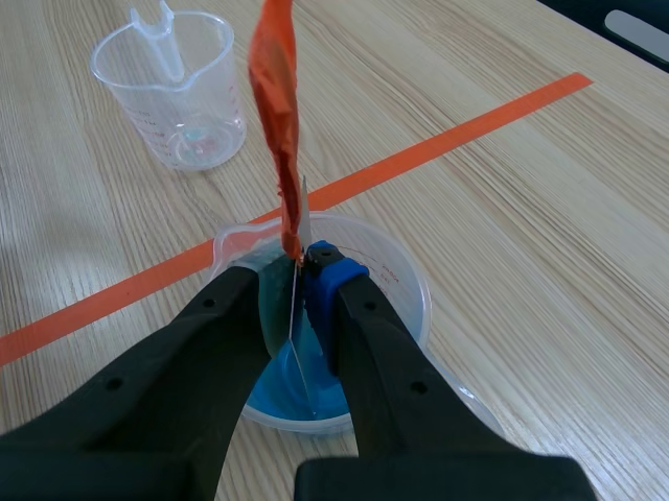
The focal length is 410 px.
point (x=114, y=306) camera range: 264 mm
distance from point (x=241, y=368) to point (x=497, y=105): 334 mm
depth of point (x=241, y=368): 96 mm
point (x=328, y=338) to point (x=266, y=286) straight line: 21 mm
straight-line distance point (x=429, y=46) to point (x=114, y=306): 361 mm
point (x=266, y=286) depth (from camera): 105 mm
